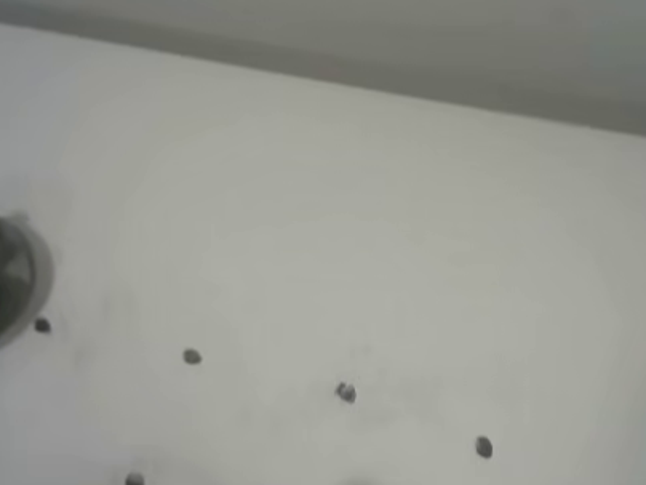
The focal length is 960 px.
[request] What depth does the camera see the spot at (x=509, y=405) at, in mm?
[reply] 468
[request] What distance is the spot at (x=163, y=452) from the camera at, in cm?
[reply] 47.9
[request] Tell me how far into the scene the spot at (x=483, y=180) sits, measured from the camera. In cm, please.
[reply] 54.5
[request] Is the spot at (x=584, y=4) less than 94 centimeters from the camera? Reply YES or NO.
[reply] YES
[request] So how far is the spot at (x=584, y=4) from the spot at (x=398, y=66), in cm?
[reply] 13.0
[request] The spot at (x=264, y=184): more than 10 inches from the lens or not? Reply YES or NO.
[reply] YES
